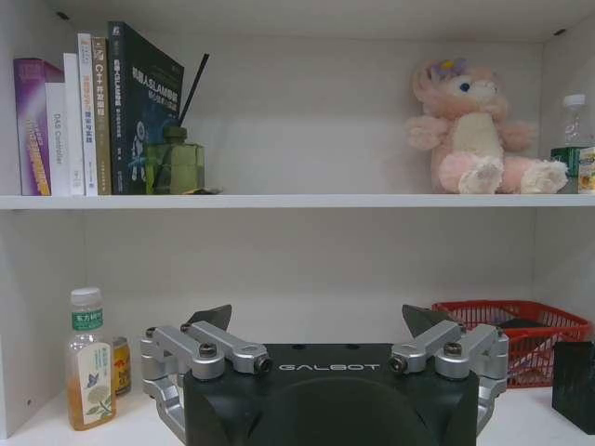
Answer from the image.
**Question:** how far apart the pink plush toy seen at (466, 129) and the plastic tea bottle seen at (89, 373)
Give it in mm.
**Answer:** ~743 mm

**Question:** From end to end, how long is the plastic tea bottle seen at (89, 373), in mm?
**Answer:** ~206 mm

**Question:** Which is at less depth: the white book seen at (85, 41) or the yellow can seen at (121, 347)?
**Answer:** The white book

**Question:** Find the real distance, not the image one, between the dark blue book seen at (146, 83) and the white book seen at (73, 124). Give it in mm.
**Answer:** ~136 mm

